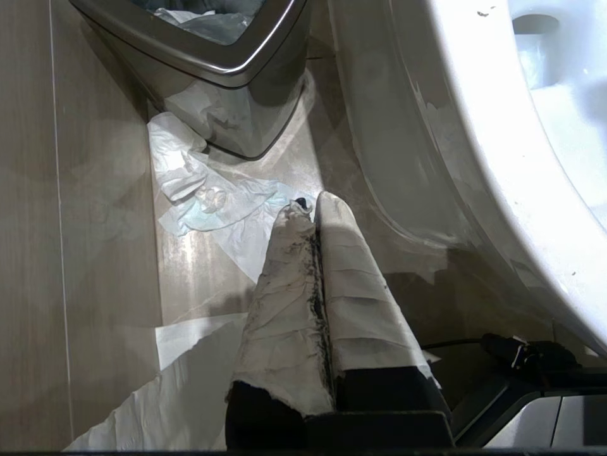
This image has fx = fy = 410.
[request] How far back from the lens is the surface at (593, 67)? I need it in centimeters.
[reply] Around 46.8 centimeters.
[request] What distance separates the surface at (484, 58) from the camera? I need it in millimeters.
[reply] Around 268 millimeters.
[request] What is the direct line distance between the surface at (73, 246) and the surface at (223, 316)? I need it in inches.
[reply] Around 11.9 inches.
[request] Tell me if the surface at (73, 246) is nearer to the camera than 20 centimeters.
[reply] No.
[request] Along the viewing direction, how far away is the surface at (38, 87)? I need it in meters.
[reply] Around 0.384 meters.
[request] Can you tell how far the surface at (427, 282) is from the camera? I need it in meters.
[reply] Around 0.730 meters.
